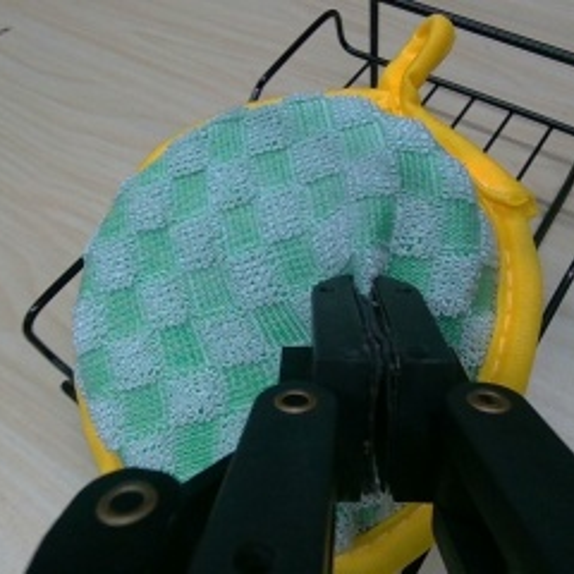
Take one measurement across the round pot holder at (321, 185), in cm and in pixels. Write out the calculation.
Real size ≈ 13.1 cm
Edges: (75, 309), (523, 191)
Size in pixels = √((523 - 75)² + (309 - 191)²) = 463 px
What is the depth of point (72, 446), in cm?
20.8
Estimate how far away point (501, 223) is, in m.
0.145
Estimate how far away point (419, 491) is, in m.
0.079
